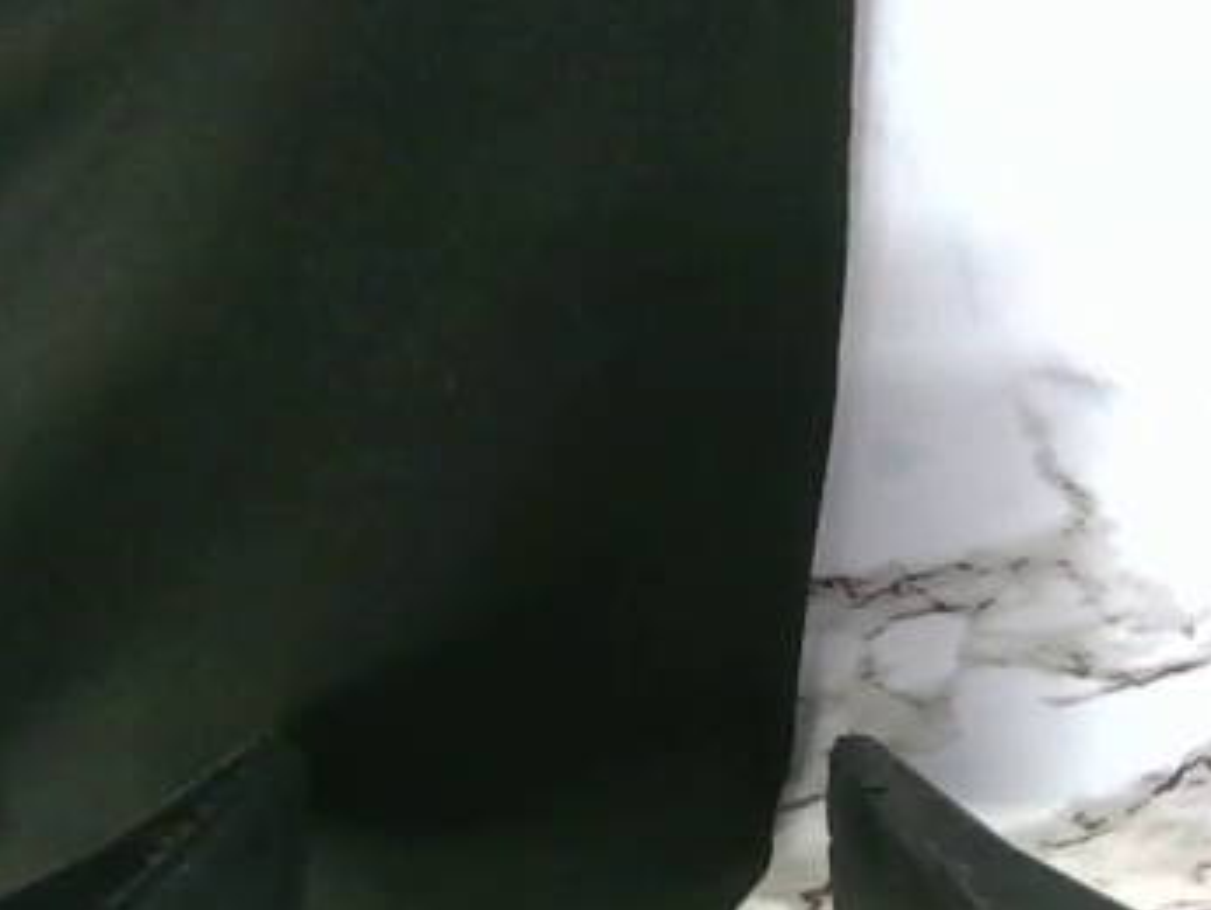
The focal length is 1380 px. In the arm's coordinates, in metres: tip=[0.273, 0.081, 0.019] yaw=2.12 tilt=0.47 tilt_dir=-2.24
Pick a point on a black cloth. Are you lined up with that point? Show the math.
Black cloth: pixel (169, 250)
Where the gripper would land: (567, 760)
Offset right in the image ≈ -0.035 m
Offset up in the image ≈ 0.056 m
Image right, in the arm's axes = (cos(yaw), sin(yaw)) = (cos(2.12), sin(2.12)) = (-0.522, 0.853)
Image up, in the arm's axes = (-sin(yaw), cos(yaw)) = (-0.853, -0.522)
Move = offset right × image right + offset up × image up = -0.035 × (-0.522, 0.853) + 0.056 × (-0.853, -0.522) = (-0.029, -0.059) m
Target = tip + move = (0.273, 0.081) + (-0.029, -0.059) = (0.244, 0.022) m
Length of the move = √((-0.029)² + (-0.059)²) = 0.066 m
Lined up (within 0.02 m)? 0.066 ≥ 0.02, so no
